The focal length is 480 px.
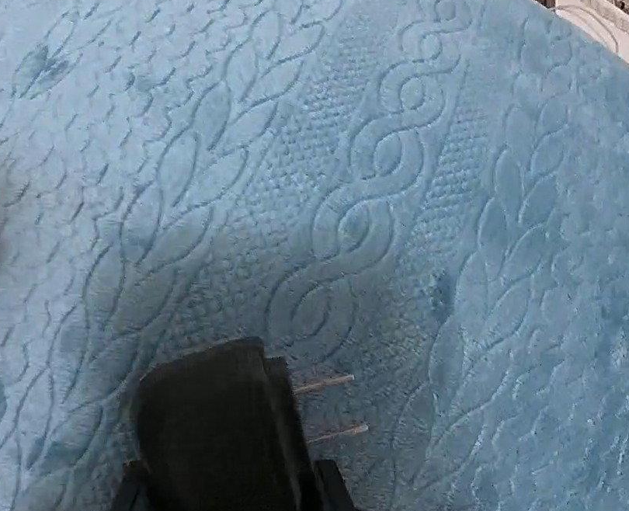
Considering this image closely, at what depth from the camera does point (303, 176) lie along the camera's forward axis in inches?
5.57

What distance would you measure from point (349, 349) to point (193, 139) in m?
0.079

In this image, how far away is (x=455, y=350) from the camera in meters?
0.129

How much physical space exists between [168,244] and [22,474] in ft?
0.258

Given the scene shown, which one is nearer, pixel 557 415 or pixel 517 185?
pixel 557 415

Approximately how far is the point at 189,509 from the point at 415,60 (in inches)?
6.29

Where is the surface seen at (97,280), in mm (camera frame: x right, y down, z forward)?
(-61, 6, 125)

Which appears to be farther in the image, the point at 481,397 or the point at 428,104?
the point at 428,104

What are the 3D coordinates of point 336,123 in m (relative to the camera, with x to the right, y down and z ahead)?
(0.008, -0.042, 0.150)

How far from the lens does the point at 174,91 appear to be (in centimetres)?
14.9

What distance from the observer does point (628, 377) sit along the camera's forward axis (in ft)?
0.433

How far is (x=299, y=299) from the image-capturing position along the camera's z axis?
0.129 m

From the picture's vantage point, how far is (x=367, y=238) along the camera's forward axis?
13.7cm

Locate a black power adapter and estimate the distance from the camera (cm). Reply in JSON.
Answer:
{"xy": [227, 471], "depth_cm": 9.3}

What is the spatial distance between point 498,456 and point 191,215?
0.111 m

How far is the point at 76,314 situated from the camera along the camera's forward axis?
121 millimetres

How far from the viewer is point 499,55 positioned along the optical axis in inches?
6.73

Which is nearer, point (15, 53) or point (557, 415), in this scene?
point (557, 415)
